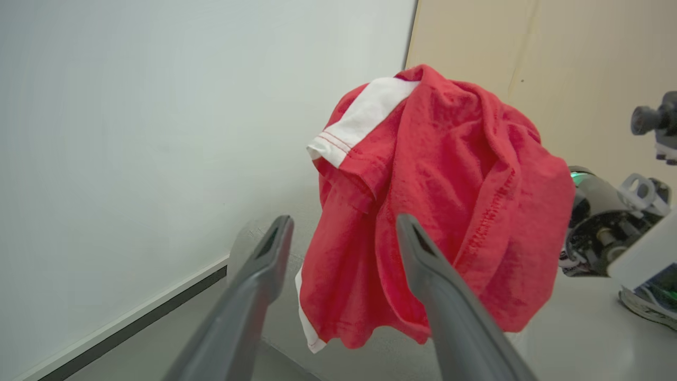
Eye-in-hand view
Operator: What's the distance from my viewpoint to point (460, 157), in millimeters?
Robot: 137
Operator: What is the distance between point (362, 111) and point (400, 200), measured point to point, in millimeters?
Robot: 57
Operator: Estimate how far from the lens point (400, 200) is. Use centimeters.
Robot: 13.4
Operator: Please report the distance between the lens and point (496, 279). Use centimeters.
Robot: 13.5
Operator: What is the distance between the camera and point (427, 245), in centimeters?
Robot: 8.5
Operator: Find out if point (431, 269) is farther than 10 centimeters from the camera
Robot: no
